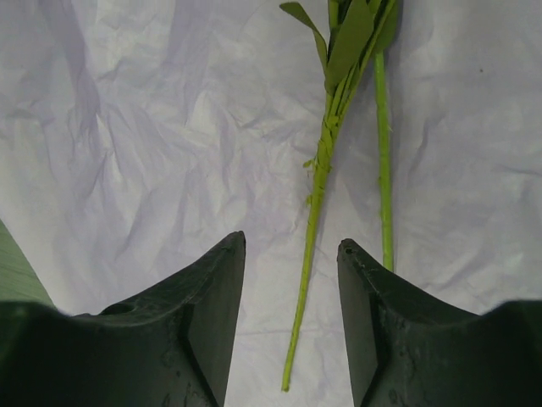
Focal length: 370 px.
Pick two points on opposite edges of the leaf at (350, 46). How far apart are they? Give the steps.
Real size ≈ 1.2 cm
Edge pixels: (336, 40), (362, 52)
Size in the image = √((362 − 336)² + (52 − 40)²) = 29 px
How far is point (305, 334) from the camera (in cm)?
23.1
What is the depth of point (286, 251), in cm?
21.8
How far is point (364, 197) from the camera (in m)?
0.189
